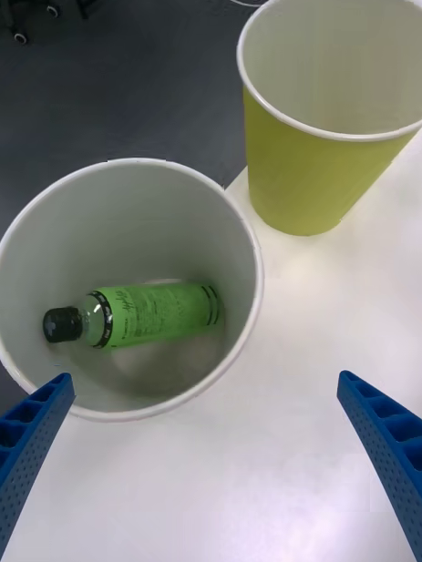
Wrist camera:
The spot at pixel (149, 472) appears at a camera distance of 420 millimeters.
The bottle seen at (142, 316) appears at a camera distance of 363 millimeters.
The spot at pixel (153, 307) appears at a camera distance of 376 millimeters.
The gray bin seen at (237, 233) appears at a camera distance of 296 millimeters.
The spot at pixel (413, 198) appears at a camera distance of 542 millimeters.
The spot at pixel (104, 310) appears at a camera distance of 340 millimeters.
